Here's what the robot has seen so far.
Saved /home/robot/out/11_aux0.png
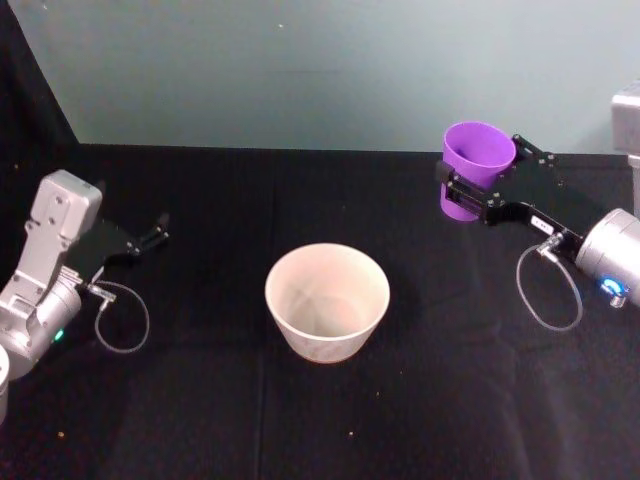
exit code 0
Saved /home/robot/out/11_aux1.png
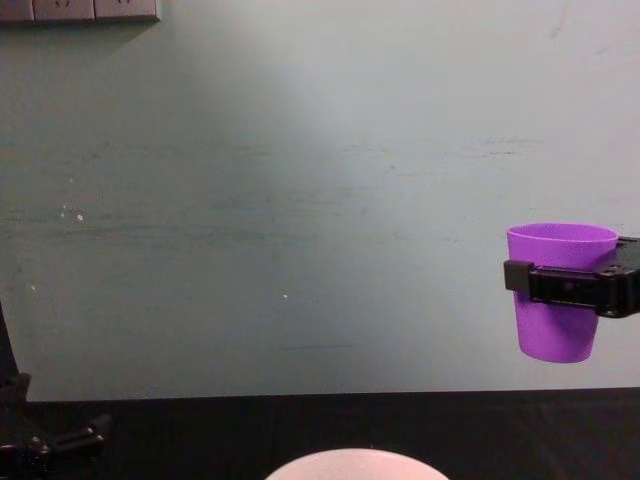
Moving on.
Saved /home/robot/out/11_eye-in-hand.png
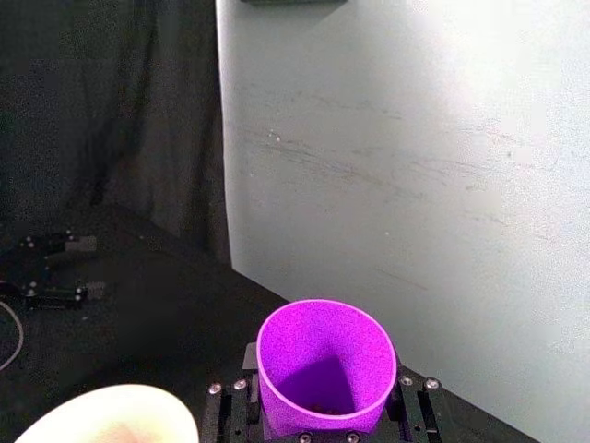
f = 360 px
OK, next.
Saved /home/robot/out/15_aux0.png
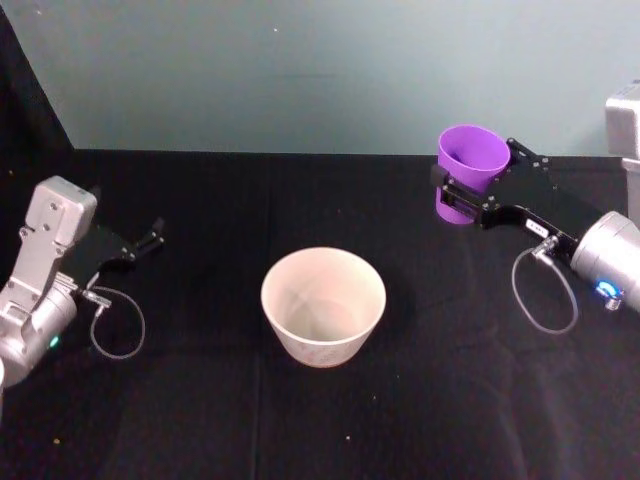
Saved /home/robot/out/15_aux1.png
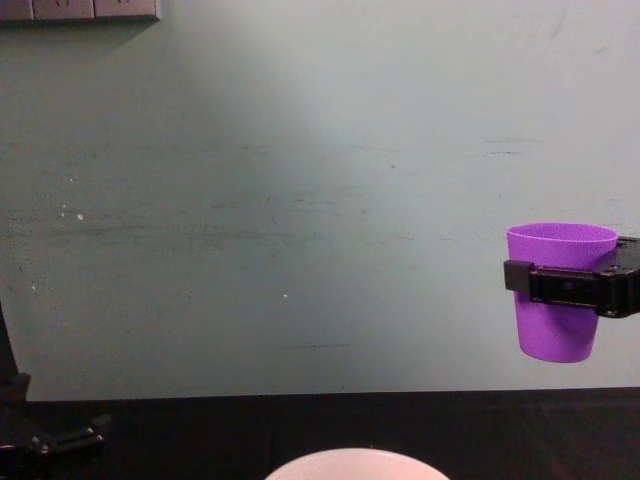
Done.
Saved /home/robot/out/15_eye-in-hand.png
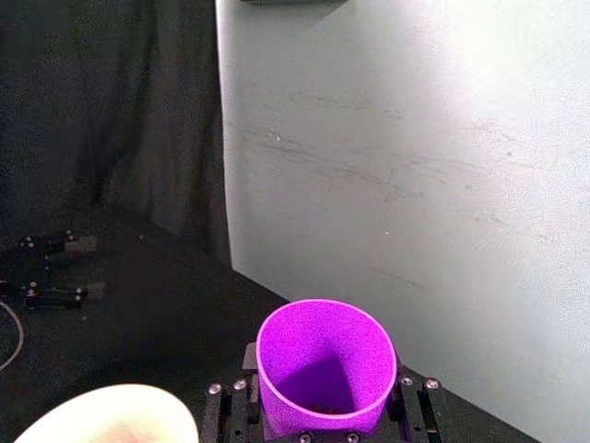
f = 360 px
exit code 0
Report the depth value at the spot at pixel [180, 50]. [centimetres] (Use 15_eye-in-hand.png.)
85.3
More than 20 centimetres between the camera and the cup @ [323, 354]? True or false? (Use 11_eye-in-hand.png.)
false
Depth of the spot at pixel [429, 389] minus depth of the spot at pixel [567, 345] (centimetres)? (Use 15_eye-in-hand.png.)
-48.0
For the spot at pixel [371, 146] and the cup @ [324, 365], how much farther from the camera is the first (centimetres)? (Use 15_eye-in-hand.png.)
58.2
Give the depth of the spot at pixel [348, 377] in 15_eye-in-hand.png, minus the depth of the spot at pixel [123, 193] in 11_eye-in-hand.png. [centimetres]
-75.5
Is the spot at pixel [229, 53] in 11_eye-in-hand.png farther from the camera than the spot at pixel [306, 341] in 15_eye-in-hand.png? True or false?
true
